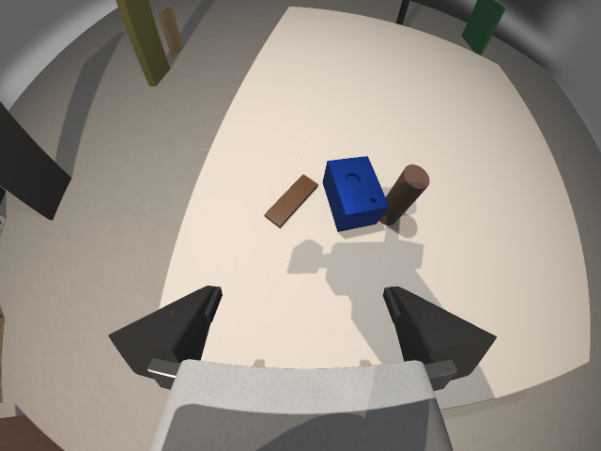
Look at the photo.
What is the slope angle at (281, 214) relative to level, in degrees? 1
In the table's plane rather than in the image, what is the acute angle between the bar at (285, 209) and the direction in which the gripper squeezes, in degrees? 52
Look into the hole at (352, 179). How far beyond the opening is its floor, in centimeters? 0.5
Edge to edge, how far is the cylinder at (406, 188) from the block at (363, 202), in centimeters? 0.4
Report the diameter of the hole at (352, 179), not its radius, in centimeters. 1.5
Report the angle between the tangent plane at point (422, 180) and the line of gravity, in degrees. 90
